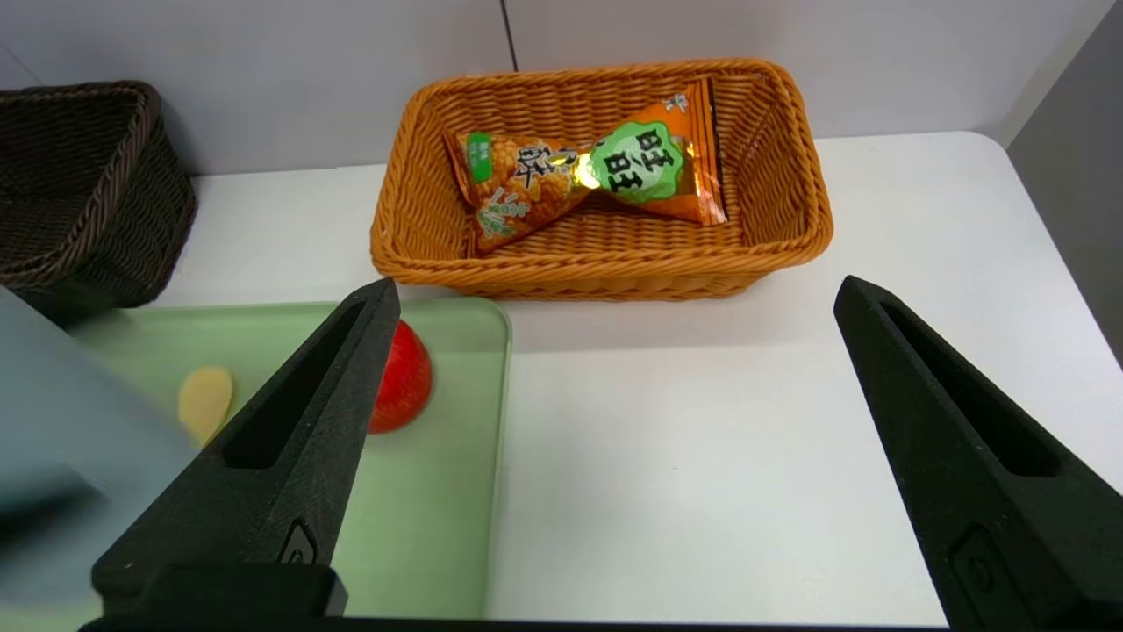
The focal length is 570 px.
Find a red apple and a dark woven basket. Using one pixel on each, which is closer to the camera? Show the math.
Red apple: pixel (407, 374), depth ≈ 35.6 cm
Dark woven basket: pixel (107, 233), depth ≈ 41.0 cm
Comparison: 35.6 < 41.0
Closer to the camera: red apple
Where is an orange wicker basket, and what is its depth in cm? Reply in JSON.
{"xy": [641, 269], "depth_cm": 34.0}
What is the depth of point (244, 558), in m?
0.061
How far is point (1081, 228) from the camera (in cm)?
54.1
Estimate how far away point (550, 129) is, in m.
0.469
